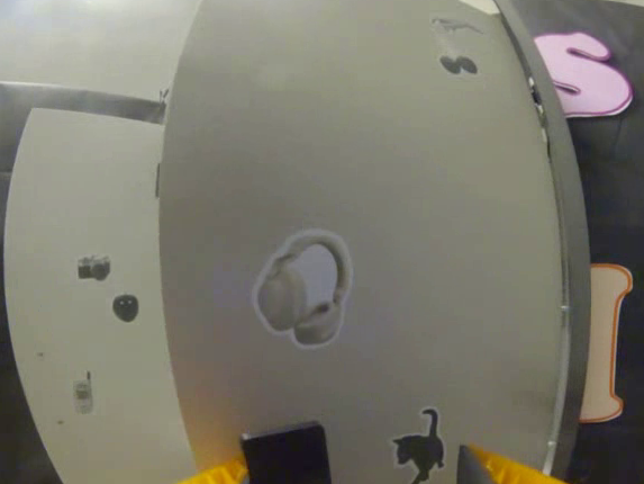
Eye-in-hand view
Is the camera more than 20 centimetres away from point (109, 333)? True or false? True
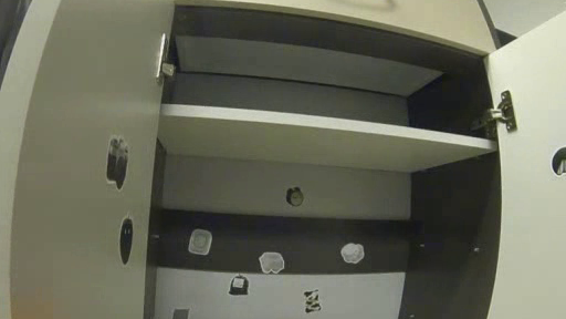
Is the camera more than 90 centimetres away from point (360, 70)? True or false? False
